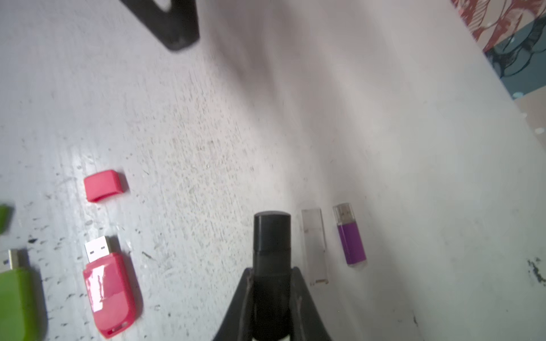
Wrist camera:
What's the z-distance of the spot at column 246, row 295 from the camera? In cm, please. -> 7.5 cm
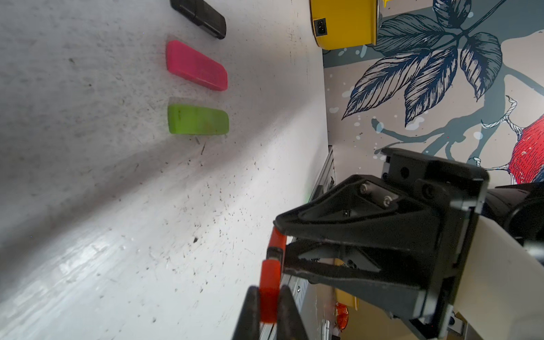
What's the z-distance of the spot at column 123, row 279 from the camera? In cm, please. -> 12.2 cm
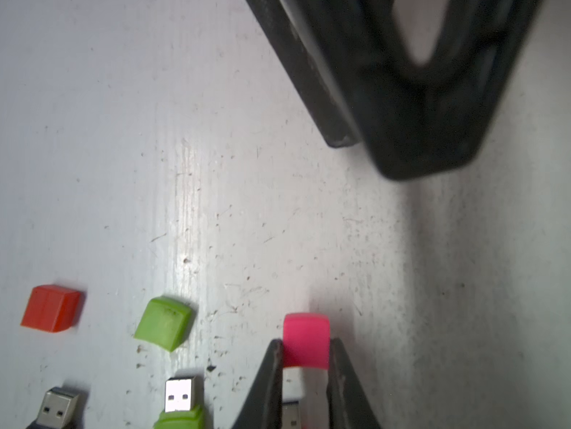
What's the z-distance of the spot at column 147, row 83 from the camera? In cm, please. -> 14.0 cm
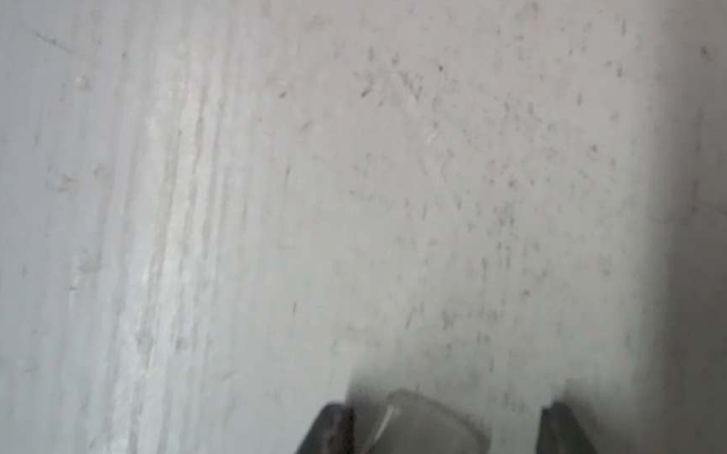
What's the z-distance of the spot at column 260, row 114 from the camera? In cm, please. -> 10.4 cm
